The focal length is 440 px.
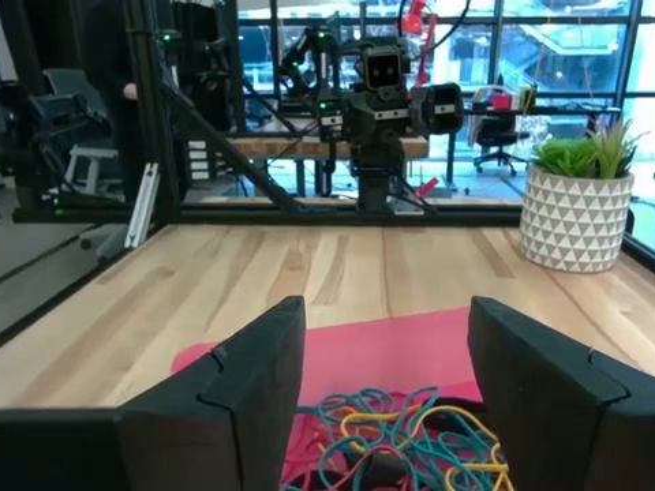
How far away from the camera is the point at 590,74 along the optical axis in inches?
151.77

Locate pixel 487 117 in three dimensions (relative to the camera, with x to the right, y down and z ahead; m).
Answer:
(1.563, -1.241, 4.214)

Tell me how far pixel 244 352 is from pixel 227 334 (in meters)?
0.39

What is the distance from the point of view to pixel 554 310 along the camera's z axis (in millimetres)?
477

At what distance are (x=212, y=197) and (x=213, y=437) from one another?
87.5 cm

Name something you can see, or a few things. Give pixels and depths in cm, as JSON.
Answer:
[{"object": "bin", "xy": [369, 358], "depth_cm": 35.3}]

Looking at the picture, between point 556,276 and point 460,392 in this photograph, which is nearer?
point 460,392

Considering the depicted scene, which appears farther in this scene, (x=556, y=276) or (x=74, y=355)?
(x=556, y=276)

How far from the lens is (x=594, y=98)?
153.59 inches

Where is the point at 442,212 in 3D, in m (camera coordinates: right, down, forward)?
(0.209, -0.060, 0.791)

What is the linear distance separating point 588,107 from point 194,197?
4.21 meters

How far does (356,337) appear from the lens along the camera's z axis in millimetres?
343

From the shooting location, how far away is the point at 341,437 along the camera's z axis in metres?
0.30

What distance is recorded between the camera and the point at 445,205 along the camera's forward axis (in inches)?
31.93

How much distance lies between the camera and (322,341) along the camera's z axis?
33.8 cm

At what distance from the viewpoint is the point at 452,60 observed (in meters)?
4.07

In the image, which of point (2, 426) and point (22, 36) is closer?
point (2, 426)

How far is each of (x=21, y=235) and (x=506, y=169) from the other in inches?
170.75
